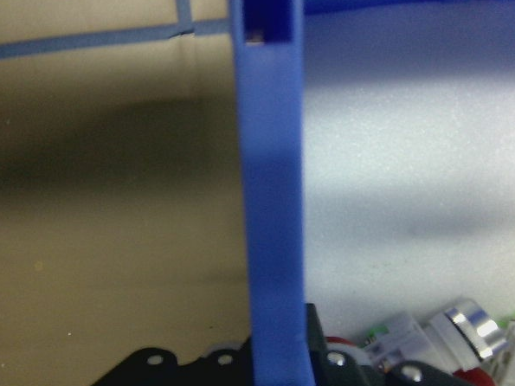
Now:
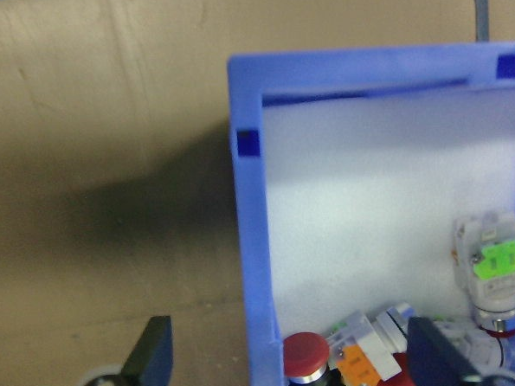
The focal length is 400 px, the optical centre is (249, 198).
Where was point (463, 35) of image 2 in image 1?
out of view
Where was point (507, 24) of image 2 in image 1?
out of view
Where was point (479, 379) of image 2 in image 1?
on the gripper
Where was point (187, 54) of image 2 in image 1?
out of view
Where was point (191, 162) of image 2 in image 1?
out of view
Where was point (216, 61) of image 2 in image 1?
out of view
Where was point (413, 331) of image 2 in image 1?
on the gripper
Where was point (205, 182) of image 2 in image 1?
out of view
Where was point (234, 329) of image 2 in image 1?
out of view
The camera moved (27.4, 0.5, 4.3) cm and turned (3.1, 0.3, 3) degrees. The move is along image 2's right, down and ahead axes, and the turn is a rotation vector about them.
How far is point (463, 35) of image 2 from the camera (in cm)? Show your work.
Same point in image 1: out of view, so can't triangulate
Depth by eye ≈ 25.9 cm
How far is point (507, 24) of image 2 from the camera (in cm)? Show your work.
Same point in image 1: out of view, so can't triangulate
Depth by eye ≈ 25.9 cm
